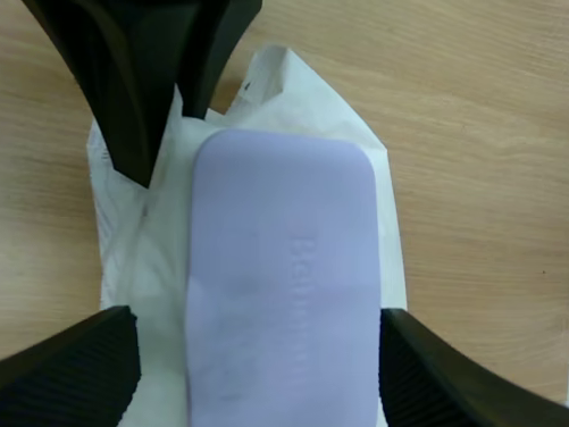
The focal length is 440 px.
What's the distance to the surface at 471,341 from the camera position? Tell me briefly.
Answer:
The surface at 471,341 sits 27cm from the camera.
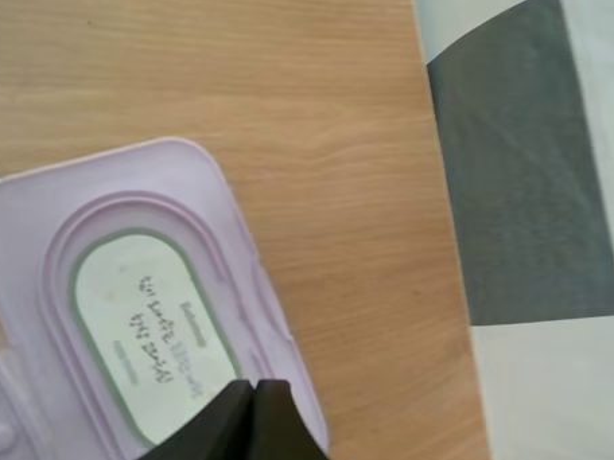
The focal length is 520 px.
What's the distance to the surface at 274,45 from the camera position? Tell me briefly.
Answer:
The surface at 274,45 sits 25cm from the camera.
